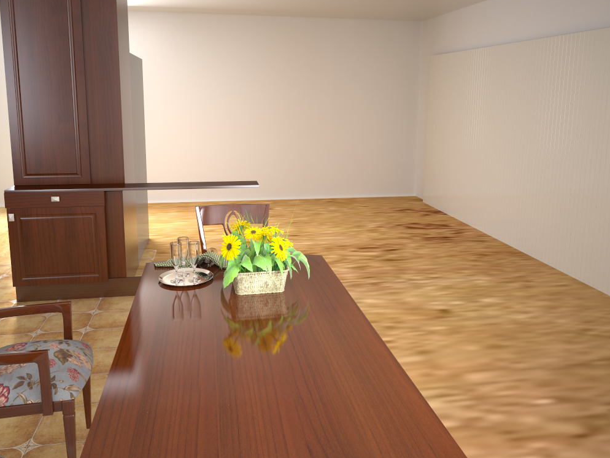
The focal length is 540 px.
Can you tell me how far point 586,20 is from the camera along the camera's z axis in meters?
4.17

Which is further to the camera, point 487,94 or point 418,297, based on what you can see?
point 487,94

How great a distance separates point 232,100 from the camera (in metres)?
7.10

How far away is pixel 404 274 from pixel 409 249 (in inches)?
29.0

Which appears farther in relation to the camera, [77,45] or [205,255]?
[77,45]

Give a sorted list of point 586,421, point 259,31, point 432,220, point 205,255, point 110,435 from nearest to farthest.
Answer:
point 110,435 → point 205,255 → point 586,421 → point 432,220 → point 259,31

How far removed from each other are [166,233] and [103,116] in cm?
211

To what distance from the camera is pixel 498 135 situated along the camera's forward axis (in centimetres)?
543

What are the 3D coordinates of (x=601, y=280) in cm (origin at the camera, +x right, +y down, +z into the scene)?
(223, 38, 414)

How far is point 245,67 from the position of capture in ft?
23.0

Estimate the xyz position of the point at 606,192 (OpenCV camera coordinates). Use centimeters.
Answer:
(223, -27, 401)

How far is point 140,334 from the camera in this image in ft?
5.23

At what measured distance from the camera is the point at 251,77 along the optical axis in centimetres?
707

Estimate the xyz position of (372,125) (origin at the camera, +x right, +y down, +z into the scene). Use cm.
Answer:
(94, -145, 753)

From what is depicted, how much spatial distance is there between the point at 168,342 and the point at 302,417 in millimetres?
517

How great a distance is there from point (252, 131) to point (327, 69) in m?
1.32

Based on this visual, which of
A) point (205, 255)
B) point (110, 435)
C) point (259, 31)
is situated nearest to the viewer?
point (110, 435)

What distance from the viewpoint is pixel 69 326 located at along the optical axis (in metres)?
2.02

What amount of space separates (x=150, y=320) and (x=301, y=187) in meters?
5.94

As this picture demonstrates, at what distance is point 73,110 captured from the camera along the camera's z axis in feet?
12.0

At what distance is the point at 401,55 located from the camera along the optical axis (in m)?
7.36

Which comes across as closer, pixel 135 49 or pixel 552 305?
pixel 552 305

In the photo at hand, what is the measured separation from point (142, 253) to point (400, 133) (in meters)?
4.24
